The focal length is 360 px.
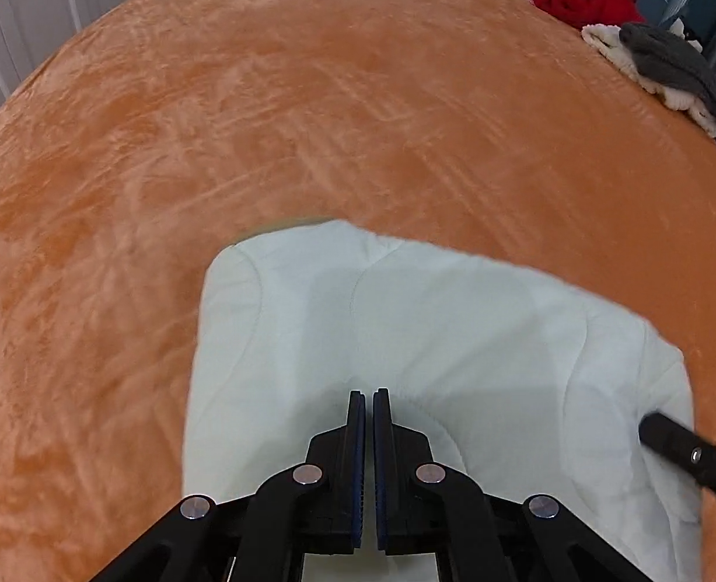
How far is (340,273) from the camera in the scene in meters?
0.159

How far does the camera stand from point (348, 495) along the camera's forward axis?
0.073m

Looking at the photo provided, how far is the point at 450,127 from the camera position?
32.6cm

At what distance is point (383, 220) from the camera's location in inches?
10.21

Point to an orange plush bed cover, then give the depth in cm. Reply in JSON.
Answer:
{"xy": [313, 114], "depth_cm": 30.7}

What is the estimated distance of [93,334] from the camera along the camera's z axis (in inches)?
7.50

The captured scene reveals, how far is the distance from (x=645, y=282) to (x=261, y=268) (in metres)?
0.350

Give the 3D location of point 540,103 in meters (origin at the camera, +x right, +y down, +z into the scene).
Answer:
(0.237, -0.254, 0.393)

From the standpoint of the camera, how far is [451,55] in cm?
41.2

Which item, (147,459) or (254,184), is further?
(254,184)

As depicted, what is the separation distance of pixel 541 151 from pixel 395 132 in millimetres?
166

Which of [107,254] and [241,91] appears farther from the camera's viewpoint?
[241,91]

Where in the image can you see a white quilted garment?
[429, 318]

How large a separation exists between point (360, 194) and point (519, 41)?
1.790ft

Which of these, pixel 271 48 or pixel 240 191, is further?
pixel 271 48

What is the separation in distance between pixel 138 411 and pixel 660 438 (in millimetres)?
275

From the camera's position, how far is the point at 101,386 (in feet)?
0.582

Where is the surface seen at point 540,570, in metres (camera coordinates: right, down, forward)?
(0.033, 0.051, 0.046)

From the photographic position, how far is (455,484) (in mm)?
70
